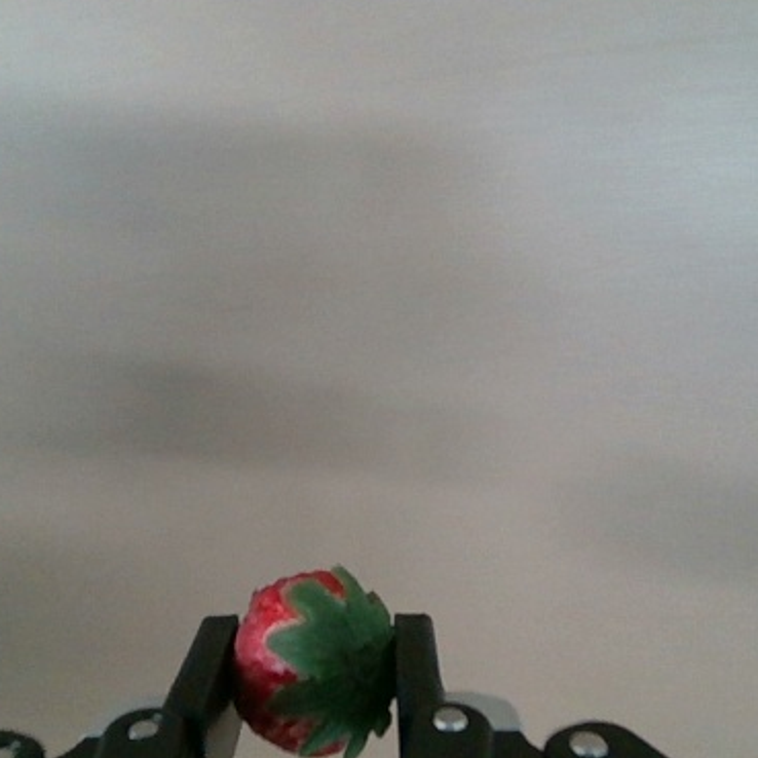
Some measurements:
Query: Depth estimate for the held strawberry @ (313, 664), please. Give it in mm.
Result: 136 mm.
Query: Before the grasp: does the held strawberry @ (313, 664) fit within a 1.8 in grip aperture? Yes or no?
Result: Yes.
